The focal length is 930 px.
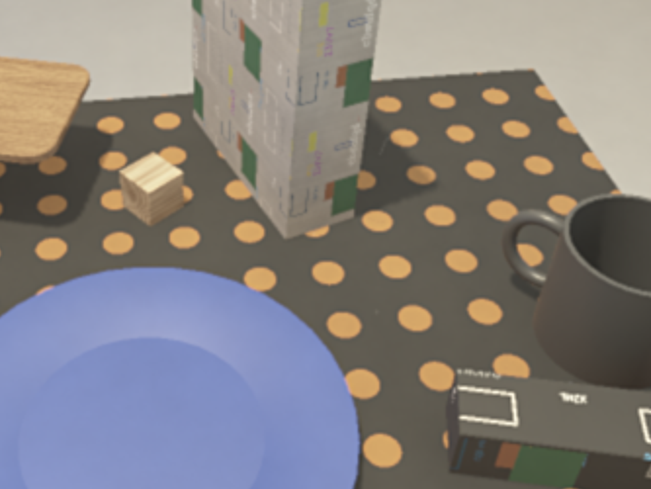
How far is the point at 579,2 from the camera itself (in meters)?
2.23

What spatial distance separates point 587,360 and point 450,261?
0.12 m

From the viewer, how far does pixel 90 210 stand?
2.305 feet

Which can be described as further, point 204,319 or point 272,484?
point 204,319

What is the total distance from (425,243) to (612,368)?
16.1cm

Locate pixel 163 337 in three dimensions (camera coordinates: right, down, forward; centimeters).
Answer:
(-10.8, 6.2, 61.4)

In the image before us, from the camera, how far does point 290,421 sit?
0.57 m

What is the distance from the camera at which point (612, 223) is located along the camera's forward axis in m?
0.64

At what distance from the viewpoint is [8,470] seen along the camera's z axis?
53.0 cm

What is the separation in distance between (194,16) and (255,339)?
0.27 metres

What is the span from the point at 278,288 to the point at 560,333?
187 millimetres

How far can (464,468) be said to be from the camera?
56.2 cm

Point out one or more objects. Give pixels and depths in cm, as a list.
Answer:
- plate (139,454): 54.9 cm
- mug (608,313): 58.3 cm
- box (630,443): 54.7 cm

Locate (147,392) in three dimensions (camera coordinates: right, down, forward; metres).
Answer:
(-0.112, 0.093, 0.581)

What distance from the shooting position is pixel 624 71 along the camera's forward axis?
2026 mm

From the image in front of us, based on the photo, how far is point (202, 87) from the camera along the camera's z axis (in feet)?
2.48
